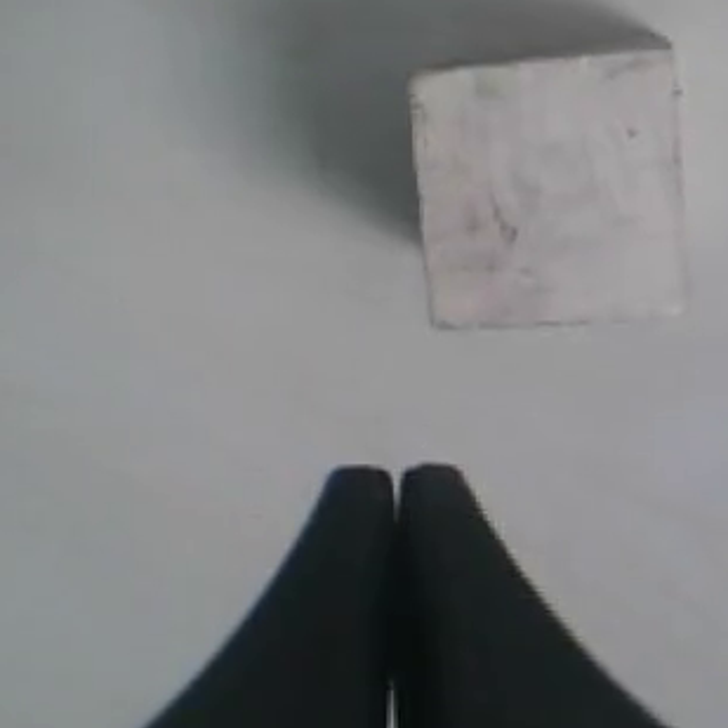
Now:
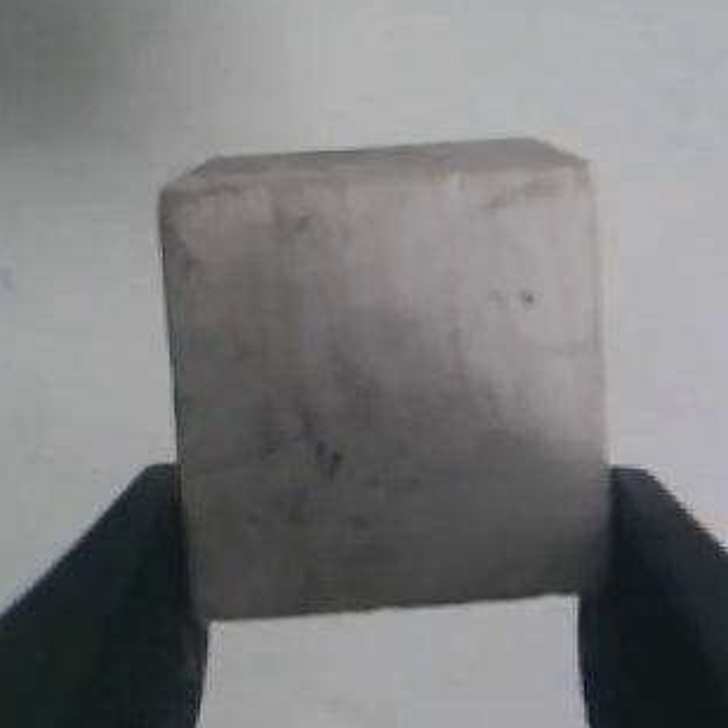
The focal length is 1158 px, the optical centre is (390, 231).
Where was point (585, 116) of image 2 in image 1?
out of view
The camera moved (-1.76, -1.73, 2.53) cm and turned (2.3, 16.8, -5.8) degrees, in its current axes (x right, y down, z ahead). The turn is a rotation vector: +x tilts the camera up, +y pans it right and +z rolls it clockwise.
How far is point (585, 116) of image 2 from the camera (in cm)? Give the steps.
Match in image 1: out of view, so can't triangulate
Depth by eye ≈ 18.5 cm
